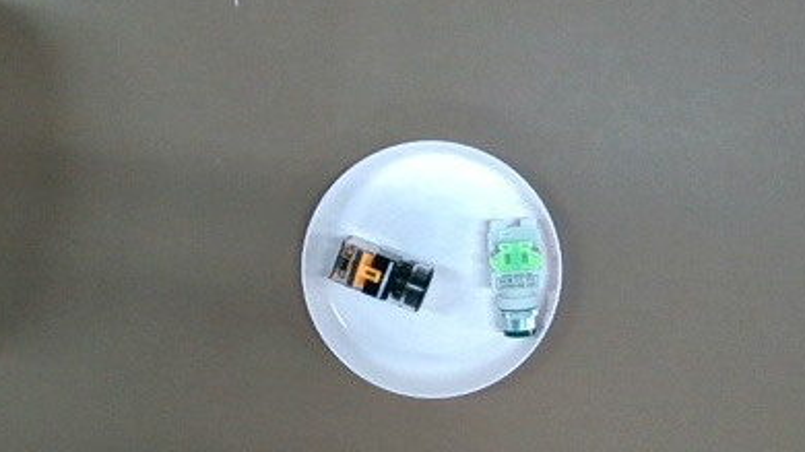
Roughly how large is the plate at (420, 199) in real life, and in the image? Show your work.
Actual size: about 18.3 cm
Edges: (302, 269), (560, 269)
Size in pixels = 560 - 302 = 258 px
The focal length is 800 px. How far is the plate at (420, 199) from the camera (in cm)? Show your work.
Distance = focal length * actual size / size in pixels = 800 * 18.3 / 258 = 56.7 cm
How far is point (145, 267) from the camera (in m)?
0.579
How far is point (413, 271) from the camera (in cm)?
55.2
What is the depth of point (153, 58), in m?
0.563
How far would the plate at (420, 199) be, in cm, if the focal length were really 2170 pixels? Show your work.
Distance = focal length * actual size / size in pixels = 2170 * 18.3 / 258 = 153.9 cm
